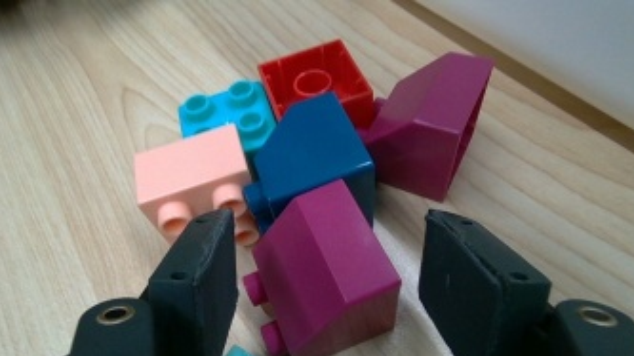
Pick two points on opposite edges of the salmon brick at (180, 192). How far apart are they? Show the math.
Actual span ~ 3.0 cm
Opposite edges: (137, 198), (248, 183)
Span in pixels = sqrt((248 - 137)**2 + (198 - 183)**2) = 112 px
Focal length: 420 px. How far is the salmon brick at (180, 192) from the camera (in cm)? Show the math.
Depth = focal length * actual span / span in pixels = 420 * 3.0 / 112 = 11.2 cm
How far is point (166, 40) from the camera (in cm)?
20.5
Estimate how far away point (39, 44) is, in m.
0.222
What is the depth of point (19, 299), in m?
0.138
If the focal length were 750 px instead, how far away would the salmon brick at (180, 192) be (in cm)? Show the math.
Depth = focal length * actual span / span in pixels = 750 * 3.0 / 112 = 20.1 cm
